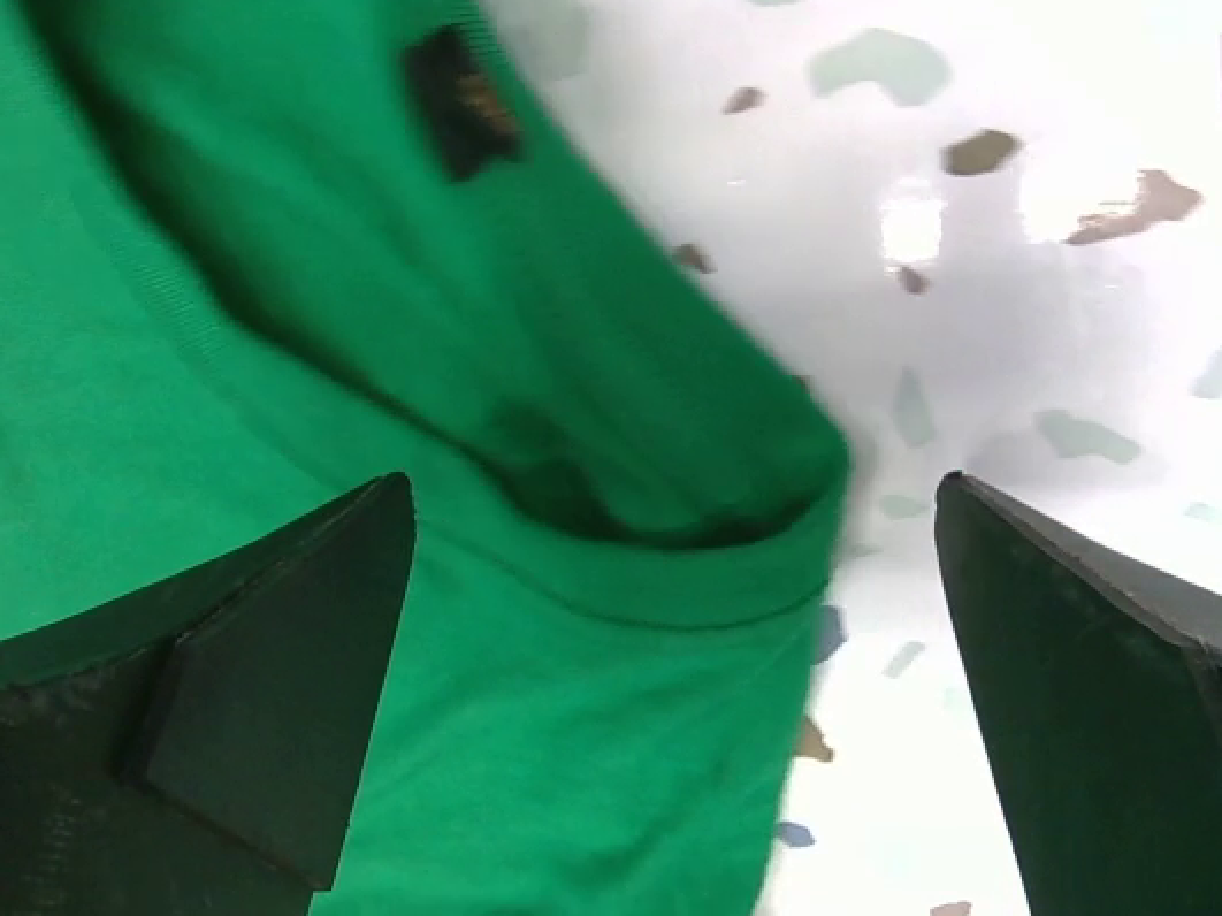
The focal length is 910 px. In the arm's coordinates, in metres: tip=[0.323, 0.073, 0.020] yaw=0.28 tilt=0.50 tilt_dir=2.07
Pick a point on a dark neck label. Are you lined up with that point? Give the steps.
Dark neck label: at (461, 100)
Spot straight below the gripper: (680, 469)
Offset right in the image ≈ -0.031 m
Offset up in the image ≈ 0.062 m
Image right, in the arm's axes = (cos(yaw), sin(yaw)) = (cos(0.28), sin(0.28)) = (0.961, 0.276)
Image up, in the arm's axes = (-sin(yaw), cos(yaw)) = (-0.276, 0.961)
Move = offset right × image right + offset up × image up = -0.031 × (0.961, 0.276) + 0.062 × (-0.276, 0.961) = (-0.047, 0.051) m
Target = tip + move = (0.323, 0.073) + (-0.047, 0.051) = (0.276, 0.124) m
Length of the move = √((-0.047)² + 0.051²) = 0.069 m
Lined up (within 0.02 m)? 0.069 ≥ 0.02, so no
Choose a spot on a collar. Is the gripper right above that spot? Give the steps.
Collar: at (686, 560)
Spot straight below the gripper: (680, 469)
Offset right in the image ≈ 0.001 m
Offset up in the image ≈ -0.018 m
Image right, in the arm's axes = (cos(yaw), sin(yaw)) = (cos(0.28), sin(0.28)) = (0.961, 0.276)
Image up, in the arm's axes = (-sin(yaw), cos(yaw)) = (-0.276, 0.961)
Move = offset right × image right + offset up × image up = 0.001 × (0.961, 0.276) + (-0.018) × (-0.276, 0.961) = (0.006, -0.017) m
Target = tip + move = (0.323, 0.073) + (0.006, -0.017) = (0.329, 0.056) m
Length of the move = √(0.006² + (-0.017)²) = 0.018 m
Lined up (within 0.02 m)? 0.018 < 0.02, so yes
